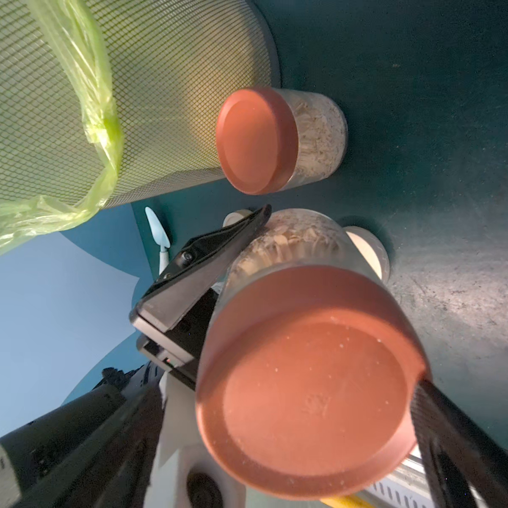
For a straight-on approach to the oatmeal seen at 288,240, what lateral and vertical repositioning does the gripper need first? 0.2 cm right, 3.0 cm up
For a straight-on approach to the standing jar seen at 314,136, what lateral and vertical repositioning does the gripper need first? 2.6 cm right, 5.1 cm up
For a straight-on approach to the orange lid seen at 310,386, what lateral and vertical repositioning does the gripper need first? 0.9 cm right, 0.6 cm up
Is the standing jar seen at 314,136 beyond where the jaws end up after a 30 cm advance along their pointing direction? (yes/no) no
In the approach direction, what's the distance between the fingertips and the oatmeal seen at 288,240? 5.1 cm
